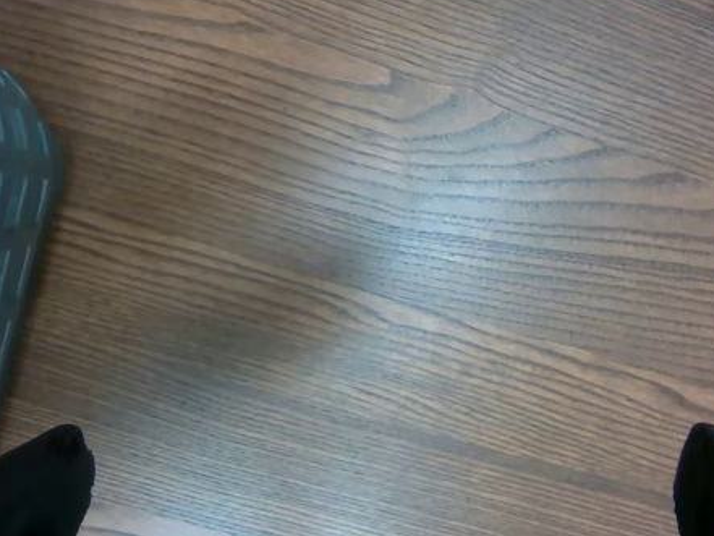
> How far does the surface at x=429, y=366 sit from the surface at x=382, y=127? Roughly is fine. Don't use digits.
fourteen centimetres
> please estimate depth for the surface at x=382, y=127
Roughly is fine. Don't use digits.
thirty centimetres
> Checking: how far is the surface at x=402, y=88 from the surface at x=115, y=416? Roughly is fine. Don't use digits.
twenty-five centimetres
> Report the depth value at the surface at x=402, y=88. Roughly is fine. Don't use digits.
twenty-nine centimetres
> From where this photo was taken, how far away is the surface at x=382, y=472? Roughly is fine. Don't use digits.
thirty-two centimetres
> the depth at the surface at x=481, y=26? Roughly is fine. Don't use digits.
thirty centimetres
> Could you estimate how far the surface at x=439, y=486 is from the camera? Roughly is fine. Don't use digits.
thirty-two centimetres
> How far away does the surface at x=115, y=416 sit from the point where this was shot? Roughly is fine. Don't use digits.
thirty centimetres
